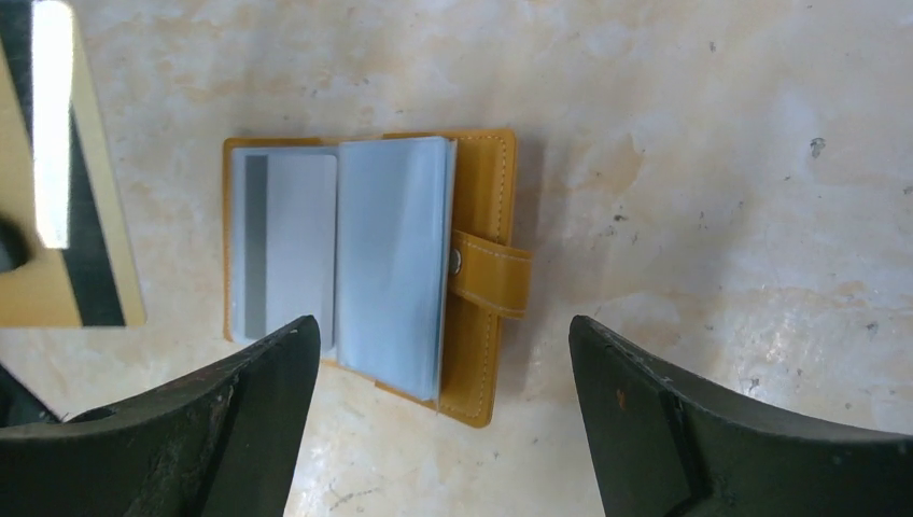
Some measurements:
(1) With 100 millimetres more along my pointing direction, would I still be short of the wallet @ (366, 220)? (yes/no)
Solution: no
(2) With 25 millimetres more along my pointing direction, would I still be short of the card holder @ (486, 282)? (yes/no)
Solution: no
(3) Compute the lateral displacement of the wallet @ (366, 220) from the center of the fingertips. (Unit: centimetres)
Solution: 3.1 to the left
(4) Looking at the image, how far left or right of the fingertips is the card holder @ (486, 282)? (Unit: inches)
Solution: 0.5 to the right
